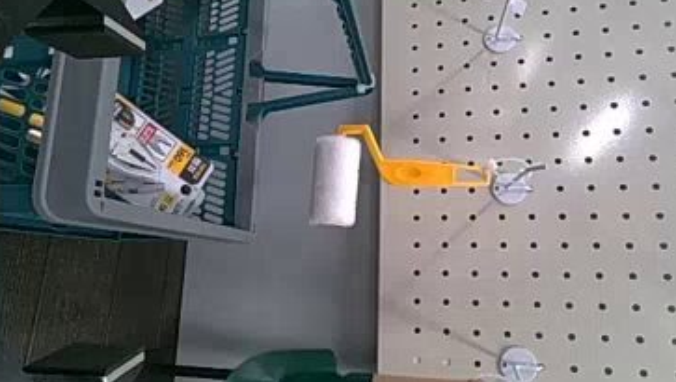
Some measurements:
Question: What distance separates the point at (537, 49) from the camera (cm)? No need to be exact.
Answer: 44 cm

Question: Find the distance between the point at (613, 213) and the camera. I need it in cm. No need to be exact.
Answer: 39 cm

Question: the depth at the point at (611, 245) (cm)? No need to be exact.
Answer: 38 cm

